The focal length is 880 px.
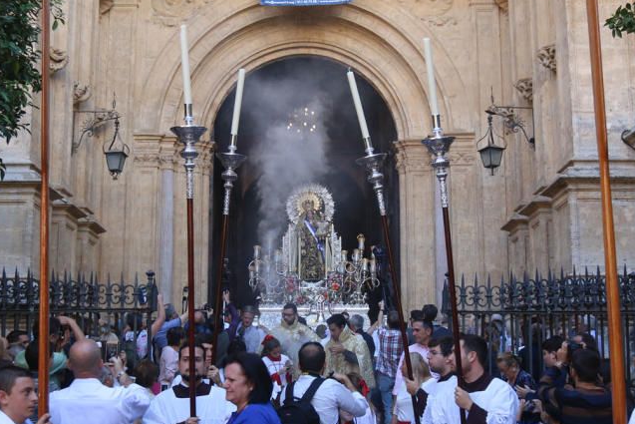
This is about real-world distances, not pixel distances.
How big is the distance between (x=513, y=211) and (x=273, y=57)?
21.8 ft

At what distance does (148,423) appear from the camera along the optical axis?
18.5 ft

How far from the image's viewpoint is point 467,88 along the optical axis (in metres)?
19.9

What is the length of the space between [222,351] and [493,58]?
1197 cm

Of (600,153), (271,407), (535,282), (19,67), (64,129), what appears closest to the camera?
(600,153)

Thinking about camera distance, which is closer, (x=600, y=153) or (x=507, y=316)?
(x=600, y=153)

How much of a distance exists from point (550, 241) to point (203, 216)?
780 centimetres

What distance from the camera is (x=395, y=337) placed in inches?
419

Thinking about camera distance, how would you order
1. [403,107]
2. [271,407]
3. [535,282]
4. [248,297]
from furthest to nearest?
[248,297] > [403,107] > [535,282] > [271,407]

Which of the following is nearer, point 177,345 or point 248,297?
point 177,345

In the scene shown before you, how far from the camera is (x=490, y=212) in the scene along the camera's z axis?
19.1 m

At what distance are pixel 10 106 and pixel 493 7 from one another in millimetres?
14548

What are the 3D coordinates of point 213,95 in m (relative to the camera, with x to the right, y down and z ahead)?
(-2.39, -2.68, 20.28)

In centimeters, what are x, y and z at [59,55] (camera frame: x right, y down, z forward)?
(-469, -284, 1597)

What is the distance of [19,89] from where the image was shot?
320 inches

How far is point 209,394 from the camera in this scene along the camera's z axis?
574 cm

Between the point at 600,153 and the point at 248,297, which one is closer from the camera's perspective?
the point at 600,153

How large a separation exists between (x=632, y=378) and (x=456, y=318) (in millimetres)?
7487

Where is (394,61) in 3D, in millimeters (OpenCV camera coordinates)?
(1766, -3463, 20465)

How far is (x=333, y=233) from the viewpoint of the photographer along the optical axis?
22.5m

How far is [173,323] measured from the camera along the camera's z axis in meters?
11.3

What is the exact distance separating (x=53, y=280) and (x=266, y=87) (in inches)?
674

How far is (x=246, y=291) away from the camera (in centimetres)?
2875
